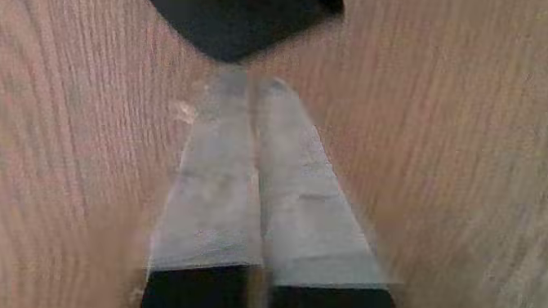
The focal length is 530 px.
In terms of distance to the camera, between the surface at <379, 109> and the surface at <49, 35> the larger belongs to the surface at <379, 109>.
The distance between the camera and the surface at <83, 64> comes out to 20.3 cm.
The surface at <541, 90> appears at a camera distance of 30.4 cm.
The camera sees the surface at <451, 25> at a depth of 25.4 cm.
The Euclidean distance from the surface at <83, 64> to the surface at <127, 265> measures 12.8 cm.
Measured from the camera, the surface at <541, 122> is 32.2 cm away.
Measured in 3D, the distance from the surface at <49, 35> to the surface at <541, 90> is 25.4 cm.
